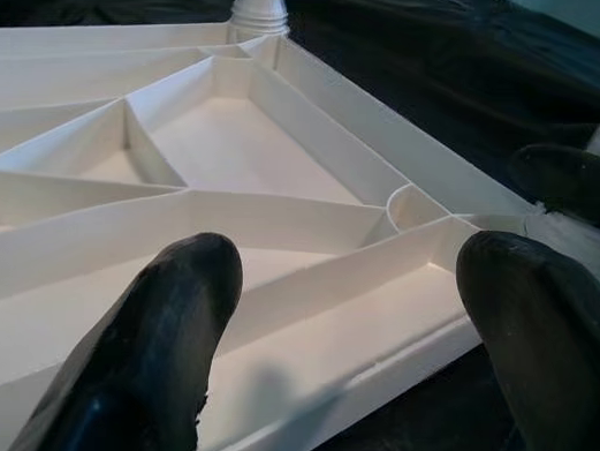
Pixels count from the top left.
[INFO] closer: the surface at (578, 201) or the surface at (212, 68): The surface at (578, 201)
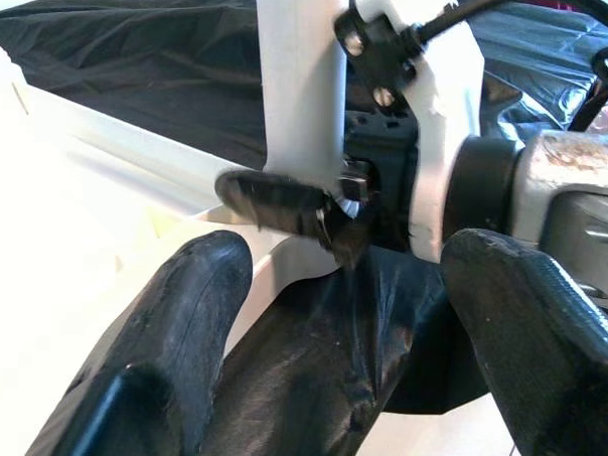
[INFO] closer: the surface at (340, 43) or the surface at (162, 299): The surface at (162, 299)
